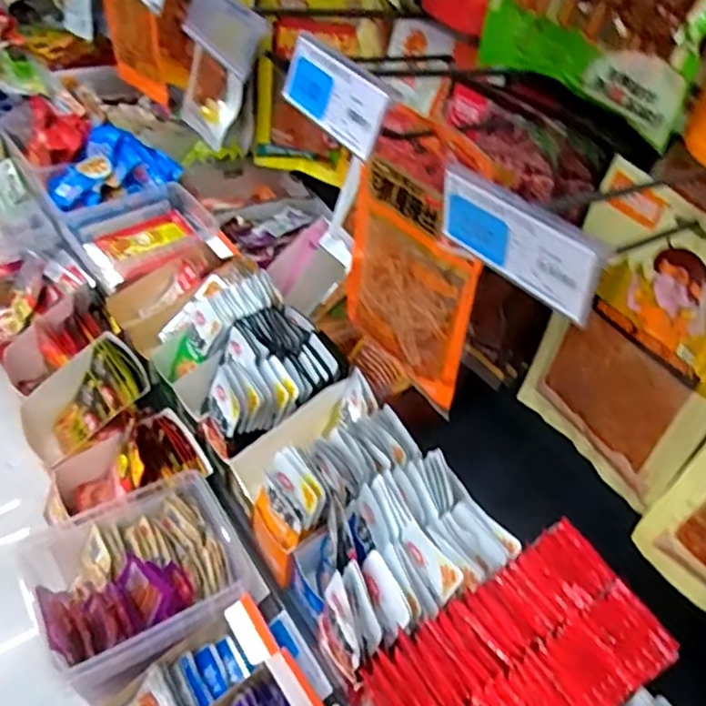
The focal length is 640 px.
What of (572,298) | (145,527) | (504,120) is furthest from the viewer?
(145,527)

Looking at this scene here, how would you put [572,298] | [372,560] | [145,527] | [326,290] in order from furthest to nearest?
[326,290] → [145,527] → [372,560] → [572,298]

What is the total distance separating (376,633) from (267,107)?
0.711 m

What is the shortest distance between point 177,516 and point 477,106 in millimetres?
515

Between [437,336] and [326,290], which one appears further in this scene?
[326,290]

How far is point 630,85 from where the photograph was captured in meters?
0.400

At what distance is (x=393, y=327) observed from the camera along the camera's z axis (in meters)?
0.550

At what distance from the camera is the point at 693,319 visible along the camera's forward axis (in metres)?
0.449

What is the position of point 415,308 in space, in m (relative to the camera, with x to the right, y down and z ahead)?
(0.051, -0.036, 0.522)

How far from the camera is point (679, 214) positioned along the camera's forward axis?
436 millimetres

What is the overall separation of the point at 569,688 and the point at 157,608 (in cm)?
37.3

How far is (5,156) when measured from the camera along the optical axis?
3.799ft

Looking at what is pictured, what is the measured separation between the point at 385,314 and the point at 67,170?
0.747 metres

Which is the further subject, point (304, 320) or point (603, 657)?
point (304, 320)

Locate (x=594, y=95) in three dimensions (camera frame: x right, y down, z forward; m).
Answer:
(0.163, -0.174, 0.431)

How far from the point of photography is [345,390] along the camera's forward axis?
76.0cm

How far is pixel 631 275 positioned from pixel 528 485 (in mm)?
387

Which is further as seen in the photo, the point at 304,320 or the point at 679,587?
the point at 304,320

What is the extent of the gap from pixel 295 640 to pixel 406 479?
0.205 metres

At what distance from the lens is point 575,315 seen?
297mm

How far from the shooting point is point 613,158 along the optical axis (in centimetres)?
47.0

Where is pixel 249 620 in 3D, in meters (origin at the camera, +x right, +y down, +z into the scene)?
(-0.099, 0.257, 0.612)

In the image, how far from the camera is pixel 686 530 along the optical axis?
474mm
